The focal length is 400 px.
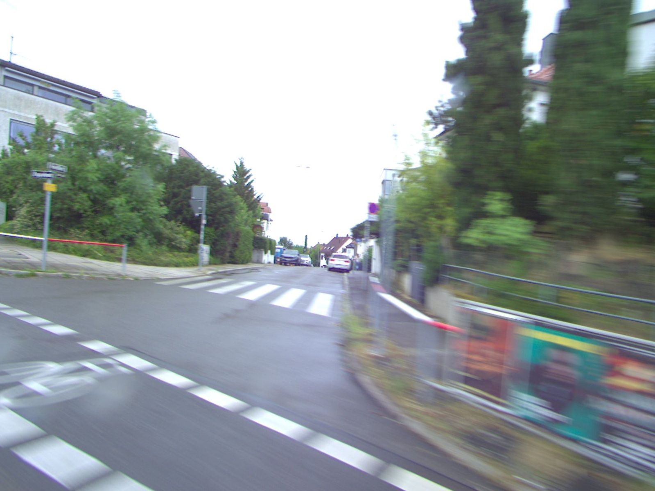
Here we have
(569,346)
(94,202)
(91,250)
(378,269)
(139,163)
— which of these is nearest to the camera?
(569,346)

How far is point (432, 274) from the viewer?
29.8 ft

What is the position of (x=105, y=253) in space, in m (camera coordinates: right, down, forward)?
(-8.55, 0.31, 15.89)

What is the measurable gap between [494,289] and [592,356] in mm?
3077

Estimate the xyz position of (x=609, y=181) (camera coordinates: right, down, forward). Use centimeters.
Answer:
(398, -87, 557)

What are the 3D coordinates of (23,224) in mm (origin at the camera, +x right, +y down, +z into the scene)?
(-12167, -783, 16709)

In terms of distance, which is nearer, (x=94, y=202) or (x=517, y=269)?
(x=517, y=269)

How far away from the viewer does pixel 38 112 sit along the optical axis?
25.3 m

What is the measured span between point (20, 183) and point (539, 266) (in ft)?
62.8

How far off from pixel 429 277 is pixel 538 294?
3.55 meters

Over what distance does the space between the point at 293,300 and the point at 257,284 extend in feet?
13.2

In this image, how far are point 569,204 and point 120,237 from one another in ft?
56.0

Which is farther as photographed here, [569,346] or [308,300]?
[308,300]

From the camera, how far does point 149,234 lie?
1878 centimetres

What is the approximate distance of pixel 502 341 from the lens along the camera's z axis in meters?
3.52

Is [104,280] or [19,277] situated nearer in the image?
[19,277]

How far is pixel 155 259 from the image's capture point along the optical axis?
58.0ft

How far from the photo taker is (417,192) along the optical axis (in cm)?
1135

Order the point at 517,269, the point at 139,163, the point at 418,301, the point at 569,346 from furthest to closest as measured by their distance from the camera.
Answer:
1. the point at 139,163
2. the point at 418,301
3. the point at 517,269
4. the point at 569,346

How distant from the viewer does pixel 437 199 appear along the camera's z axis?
11530 millimetres

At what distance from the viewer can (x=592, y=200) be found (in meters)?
5.66

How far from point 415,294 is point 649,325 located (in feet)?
24.6

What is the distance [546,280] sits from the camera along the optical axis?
567cm
